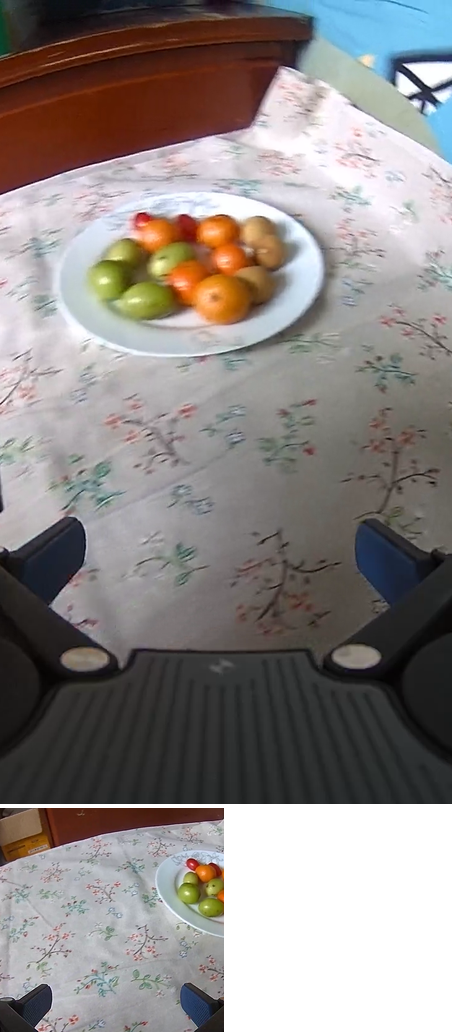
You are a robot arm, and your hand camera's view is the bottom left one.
A string stretched from the cardboard box at <18, 827> to the spot at pixel <6, 1008> would measure fifty-four centimetres.
Between the floral tablecloth at <85, 934> and the cardboard box at <18, 827>, the object deeper in the scene is the cardboard box.
The actual distance between the floral tablecloth at <85, 934> and the spot at pixel <136, 954> is close to seven centimetres.
Of the spot at pixel <80, 819> and the spot at pixel <49, 1022>, the lower depth value goes to the spot at pixel <49, 1022>.
